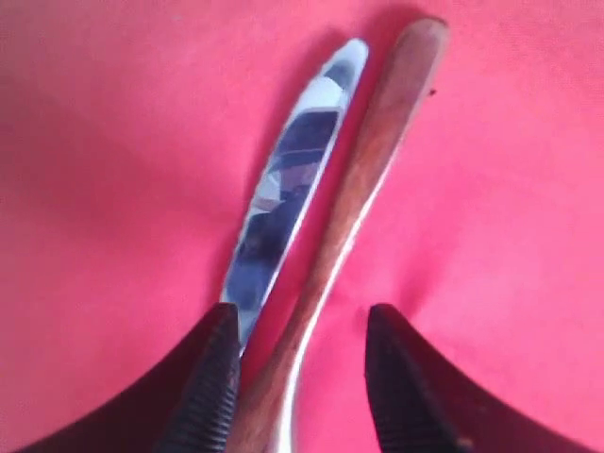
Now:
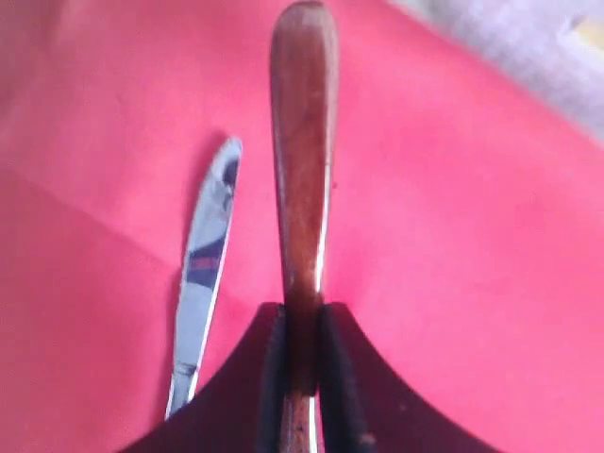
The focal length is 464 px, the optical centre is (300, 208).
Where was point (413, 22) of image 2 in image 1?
out of view
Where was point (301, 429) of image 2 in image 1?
moved
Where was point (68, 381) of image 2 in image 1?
[56, 362]
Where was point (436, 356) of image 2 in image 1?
[564, 365]
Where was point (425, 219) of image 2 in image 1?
[572, 167]
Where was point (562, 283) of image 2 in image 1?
out of view
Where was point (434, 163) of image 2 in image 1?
[597, 81]
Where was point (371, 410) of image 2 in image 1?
on the gripper
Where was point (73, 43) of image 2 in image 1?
out of view
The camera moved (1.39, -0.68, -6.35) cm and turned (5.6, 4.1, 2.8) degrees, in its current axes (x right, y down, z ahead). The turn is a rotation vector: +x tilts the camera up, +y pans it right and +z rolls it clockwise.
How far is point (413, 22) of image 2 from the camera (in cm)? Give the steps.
Same point in image 1: out of view, so can't triangulate
Estimated depth ≈ 19.9 cm
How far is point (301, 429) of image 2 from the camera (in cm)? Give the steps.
Same point in image 1: it moved, so can't triangulate
Estimated depth ≈ 11.1 cm
